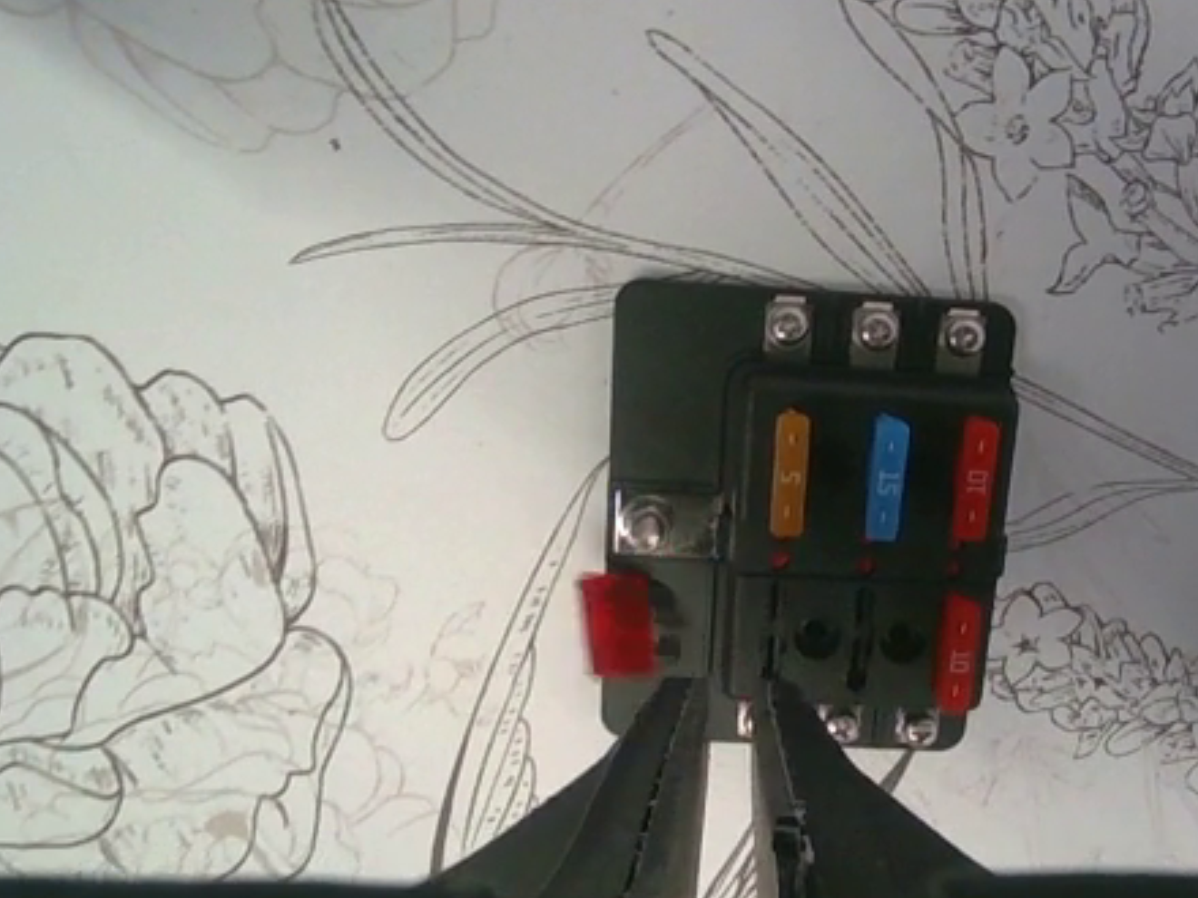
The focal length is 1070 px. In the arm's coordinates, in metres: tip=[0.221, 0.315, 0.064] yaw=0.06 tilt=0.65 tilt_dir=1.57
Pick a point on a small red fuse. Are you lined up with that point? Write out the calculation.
Small red fuse: at (616, 597)
Going straight down, the gripper lands at: (701, 614)
Offset right in the picture ≈ -0.016 m
Offset up in the picture ≈ 0.004 m
Picture right, in the arm's axes = (cos(yaw), sin(yaw)) = (cos(0.06), sin(0.06)) = (0.998, 0.060)
Picture up, in the arm's axes = (-sin(yaw), cos(yaw)) = (-0.060, 0.998)
Move = offset right · picture right + offset up · picture up = -0.016 · (0.998, 0.060) + 0.004 · (-0.060, 0.998) = (-0.016, 0.003) m
Goal = tip + move = (0.221, 0.315) + (-0.016, 0.003) = (0.205, 0.318) m
Length of the move = √((-0.016)² + 0.003²) = 0.016 m
Lined up (within 0.02 m)? 0.016 < 0.02, so yes
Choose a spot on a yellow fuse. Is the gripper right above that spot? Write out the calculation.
Yellow fuse: at (793, 425)
Going straight down, the gripper lands at: (701, 614)
Offset right in the picture ≈ 0.014 m
Offset up in the picture ≈ 0.036 m
Picture right, in the arm's axes = (cos(yaw), sin(yaw)) = (cos(0.06), sin(0.06)) = (0.998, 0.060)
Picture up, in the arm's axes = (-sin(yaw), cos(yaw)) = (-0.060, 0.998)
Move = offset right · picture right + offset up · picture up = 0.014 · (0.998, 0.060) + 0.036 · (-0.060, 0.998) = (0.012, 0.037) m
Goal = tip + move = (0.221, 0.315) + (0.012, 0.037) = (0.233, 0.352) m
Length of the move = √(0.012² + 0.037²) = 0.039 m
Lined up (within 0.02 m)? 0.039 ≥ 0.02, so no
